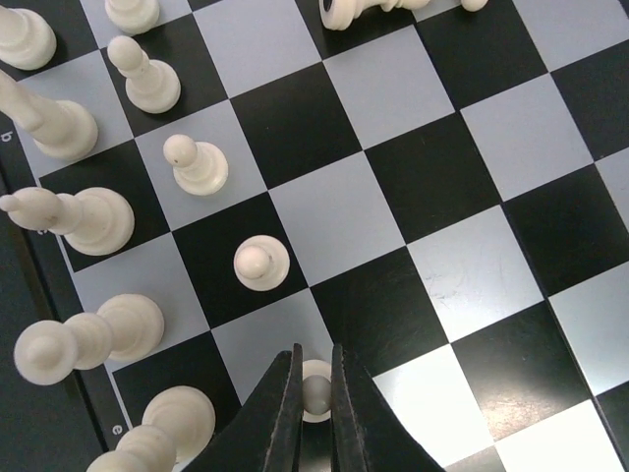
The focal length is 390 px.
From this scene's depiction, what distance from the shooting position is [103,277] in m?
0.114

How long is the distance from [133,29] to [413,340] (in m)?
0.127

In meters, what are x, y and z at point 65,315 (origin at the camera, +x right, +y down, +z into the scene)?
(-0.074, 0.023, 0.113)

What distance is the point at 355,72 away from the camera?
119 millimetres

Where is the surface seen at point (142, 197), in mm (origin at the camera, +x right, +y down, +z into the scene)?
(-52, -12, 116)

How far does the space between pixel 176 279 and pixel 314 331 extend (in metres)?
0.044

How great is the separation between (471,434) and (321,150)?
3.70 inches

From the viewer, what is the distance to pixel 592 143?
118mm

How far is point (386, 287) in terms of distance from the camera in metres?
0.114

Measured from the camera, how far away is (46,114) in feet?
0.329

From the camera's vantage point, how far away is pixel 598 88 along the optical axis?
0.392ft

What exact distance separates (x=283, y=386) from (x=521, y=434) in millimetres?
82

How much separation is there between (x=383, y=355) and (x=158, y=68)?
106 mm

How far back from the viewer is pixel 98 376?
112 mm

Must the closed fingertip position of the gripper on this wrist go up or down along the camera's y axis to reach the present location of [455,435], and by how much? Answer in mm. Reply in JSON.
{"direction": "down", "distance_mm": 24}

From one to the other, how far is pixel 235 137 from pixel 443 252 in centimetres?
7.2

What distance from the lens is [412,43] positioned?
12.0 centimetres

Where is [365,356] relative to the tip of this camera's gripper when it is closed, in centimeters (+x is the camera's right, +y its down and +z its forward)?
(1.4, 0.1, 1.6)

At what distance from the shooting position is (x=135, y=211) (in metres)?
0.115

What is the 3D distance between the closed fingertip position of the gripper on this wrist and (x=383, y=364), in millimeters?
25

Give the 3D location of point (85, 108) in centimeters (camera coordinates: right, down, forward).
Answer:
(-7.1, -4.0, 11.8)

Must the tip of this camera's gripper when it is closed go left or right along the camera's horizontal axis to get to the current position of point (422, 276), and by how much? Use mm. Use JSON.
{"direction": "right", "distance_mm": 31}
